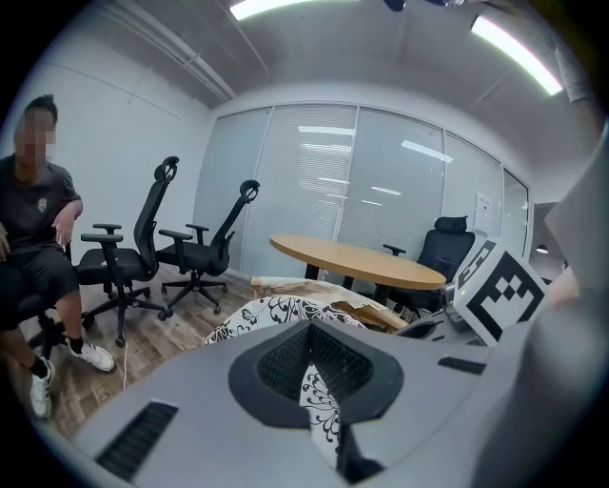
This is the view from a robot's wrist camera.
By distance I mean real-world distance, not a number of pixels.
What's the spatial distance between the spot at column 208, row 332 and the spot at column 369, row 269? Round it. 1.1 m
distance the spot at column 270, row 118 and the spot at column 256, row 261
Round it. 1.9 m
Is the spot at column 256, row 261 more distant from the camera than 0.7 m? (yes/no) yes
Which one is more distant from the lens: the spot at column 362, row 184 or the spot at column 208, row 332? the spot at column 362, row 184
